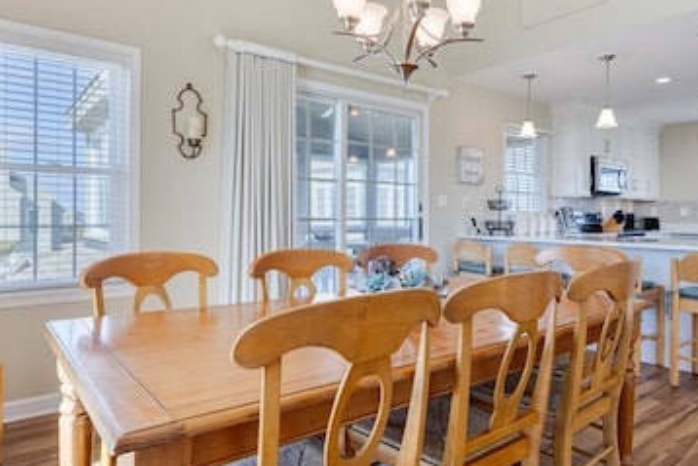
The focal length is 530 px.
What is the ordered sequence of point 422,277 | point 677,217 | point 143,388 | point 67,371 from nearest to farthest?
point 143,388
point 67,371
point 422,277
point 677,217

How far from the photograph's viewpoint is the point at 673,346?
346 centimetres

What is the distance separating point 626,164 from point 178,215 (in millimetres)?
5513

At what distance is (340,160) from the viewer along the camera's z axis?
4.22m

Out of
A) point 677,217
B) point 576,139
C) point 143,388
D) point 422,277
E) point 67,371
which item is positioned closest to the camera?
point 143,388

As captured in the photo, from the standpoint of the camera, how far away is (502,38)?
4229mm

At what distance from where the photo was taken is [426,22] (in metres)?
2.26

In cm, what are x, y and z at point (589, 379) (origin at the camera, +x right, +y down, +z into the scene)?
(87, 52, 186)

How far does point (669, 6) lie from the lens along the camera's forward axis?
311 cm

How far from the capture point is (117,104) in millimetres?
3223

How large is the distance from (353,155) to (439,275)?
1446 mm

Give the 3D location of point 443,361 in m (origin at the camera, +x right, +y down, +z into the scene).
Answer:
(0.25, 0.33, 1.37)

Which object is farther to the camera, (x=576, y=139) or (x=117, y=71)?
(x=576, y=139)

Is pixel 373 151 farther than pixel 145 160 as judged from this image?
Yes

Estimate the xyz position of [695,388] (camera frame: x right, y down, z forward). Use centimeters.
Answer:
(228, 102, 335)

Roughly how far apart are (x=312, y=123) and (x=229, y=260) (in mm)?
1260

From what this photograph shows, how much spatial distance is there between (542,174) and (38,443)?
509 cm

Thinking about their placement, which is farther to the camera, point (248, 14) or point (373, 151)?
point (373, 151)

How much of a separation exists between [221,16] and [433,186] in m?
2.27

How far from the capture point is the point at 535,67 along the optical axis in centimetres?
433

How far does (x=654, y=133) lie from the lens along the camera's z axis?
6.97 m

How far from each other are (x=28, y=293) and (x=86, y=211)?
0.53 meters

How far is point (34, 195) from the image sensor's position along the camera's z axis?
2997 millimetres
